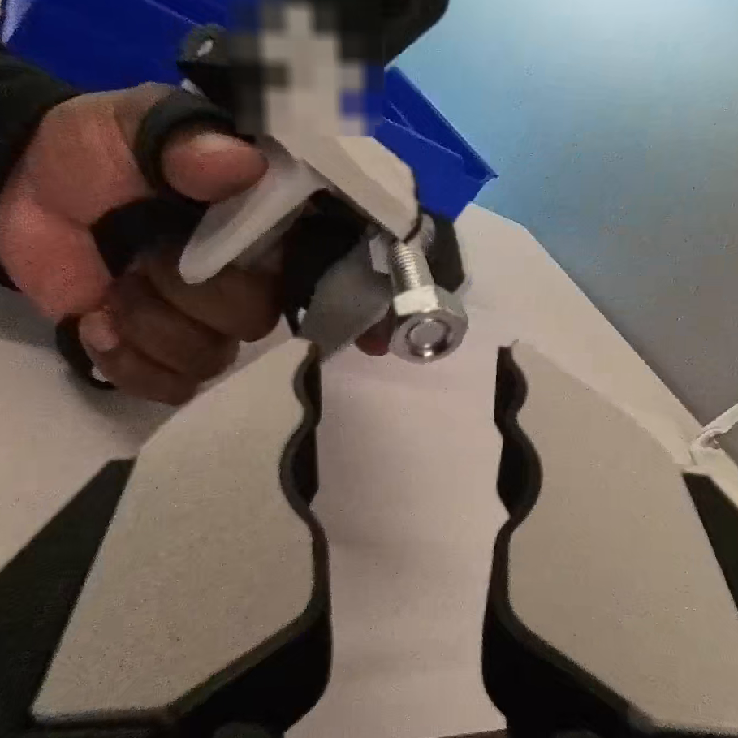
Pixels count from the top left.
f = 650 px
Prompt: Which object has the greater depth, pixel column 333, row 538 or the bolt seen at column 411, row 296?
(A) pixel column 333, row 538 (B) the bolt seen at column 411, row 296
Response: (A)

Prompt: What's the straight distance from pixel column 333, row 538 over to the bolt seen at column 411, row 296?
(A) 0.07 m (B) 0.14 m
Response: (B)

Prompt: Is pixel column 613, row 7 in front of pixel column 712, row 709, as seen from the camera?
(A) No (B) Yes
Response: (A)

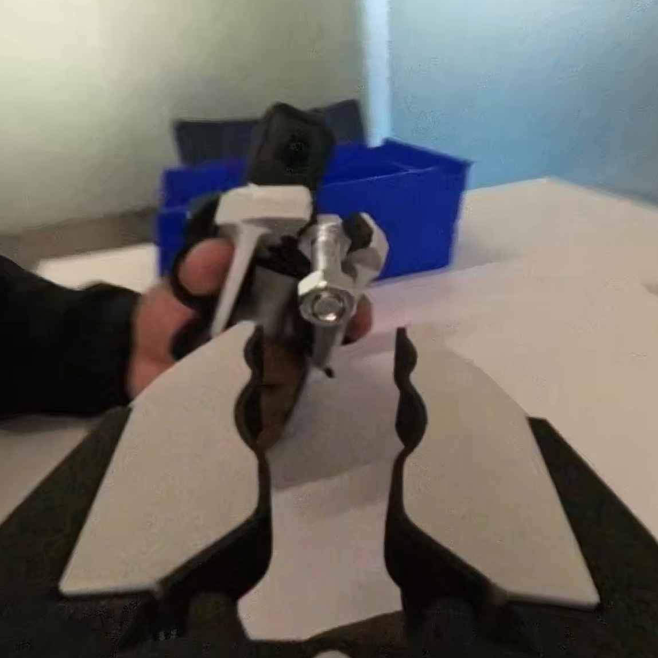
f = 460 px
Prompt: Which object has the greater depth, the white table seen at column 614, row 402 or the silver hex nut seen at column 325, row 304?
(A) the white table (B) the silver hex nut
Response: (A)

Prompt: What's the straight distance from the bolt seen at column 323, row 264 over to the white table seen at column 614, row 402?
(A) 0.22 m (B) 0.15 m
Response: (A)

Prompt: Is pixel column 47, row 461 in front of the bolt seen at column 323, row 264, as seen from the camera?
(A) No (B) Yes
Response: (A)

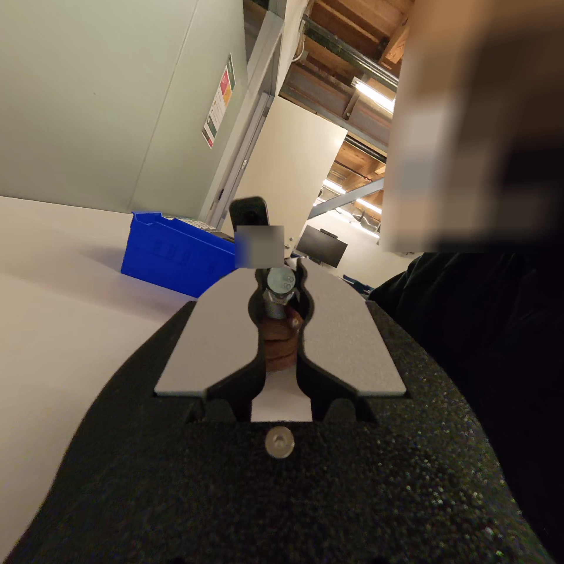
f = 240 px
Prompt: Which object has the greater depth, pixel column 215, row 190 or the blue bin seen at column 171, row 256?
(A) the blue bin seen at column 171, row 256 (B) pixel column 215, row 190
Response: (B)

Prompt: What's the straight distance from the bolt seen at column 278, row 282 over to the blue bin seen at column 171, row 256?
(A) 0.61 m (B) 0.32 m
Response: (B)

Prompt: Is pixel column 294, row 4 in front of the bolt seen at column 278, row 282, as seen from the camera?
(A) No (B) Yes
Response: (A)

